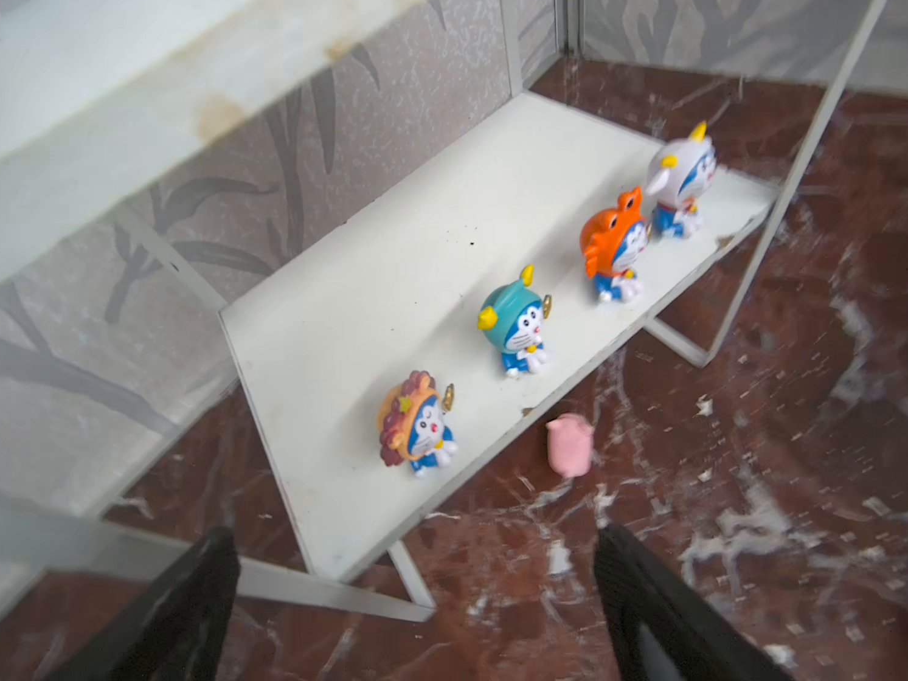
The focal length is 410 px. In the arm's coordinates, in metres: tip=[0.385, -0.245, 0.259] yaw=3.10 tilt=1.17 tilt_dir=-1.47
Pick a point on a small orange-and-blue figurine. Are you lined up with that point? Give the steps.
Small orange-and-blue figurine: at (616, 233)
Going straight down, the gripper lands at: (530, 629)
Offset right in the image ≈ 0.080 m
Offset up in the image ≈ 0.117 m
Image right, in the arm's axes = (cos(yaw), sin(yaw)) = (cos(3.10), sin(3.10)) = (-0.999, 0.042)
Image up, in the arm's axes = (-sin(yaw), cos(yaw)) = (-0.042, -0.999)
Move = offset right * image right + offset up * image up = 0.080 * (-0.999, 0.042) + 0.117 * (-0.042, -0.999) = (-0.085, -0.114) m
Goal = tip + move = (0.385, -0.245) + (-0.085, -0.114) = (0.300, -0.359) m
Length of the move = sqrt((-0.085)^2 + (-0.114)^2) = 0.142 m
Lined up (within 0.02 m)? 0.142 >= 0.02, so no
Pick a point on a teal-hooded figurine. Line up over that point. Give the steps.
Teal-hooded figurine: at (514, 312)
Going straight down, the gripper lands at: (530, 629)
Offset right in the image ≈ 0.031 m (measured parallel to the ground, though from here the point appears left of the landing spot)
Offset up in the image ≈ 0.089 m
Image right, in the arm's axes = (cos(yaw), sin(yaw)) = (cos(3.10), sin(3.10)) = (-0.999, 0.042)
Image up, in the arm's axes = (-sin(yaw), cos(yaw)) = (-0.042, -0.999)
Move = offset right * image right + offset up * image up = 0.031 * (-0.999, 0.042) + 0.089 * (-0.042, -0.999) = (-0.035, -0.088) m
Goal = tip + move = (0.385, -0.245) + (-0.035, -0.088) = (0.350, -0.333) m
Length of the move = sqrt((-0.035)^2 + (-0.088)^2) = 0.095 m
Lined up before moving (within 0.02 m)? 0.095 >= 0.02, so no
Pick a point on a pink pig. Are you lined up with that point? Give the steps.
Pink pig: at (571, 433)
Going straight down, the gripper lands at: (530, 629)
Offset right in the image ≈ 0.054 m
Offset up in the image ≈ 0.111 m
Image right, in the arm's axes = (cos(yaw), sin(yaw)) = (cos(3.10), sin(3.10)) = (-0.999, 0.042)
Image up, in the arm's axes = (-sin(yaw), cos(yaw)) = (-0.042, -0.999)
Move = offset right * image right + offset up * image up = 0.054 * (-0.999, 0.042) + 0.111 * (-0.042, -0.999) = (-0.059, -0.109) m
Goal = tip + move = (0.385, -0.245) + (-0.059, -0.109) = (0.326, -0.354) m
Length of the move = sqrt((-0.059)^2 + (-0.109)^2) = 0.124 m
Lined up (within 0.02 m)? 0.124 >= 0.02, so no
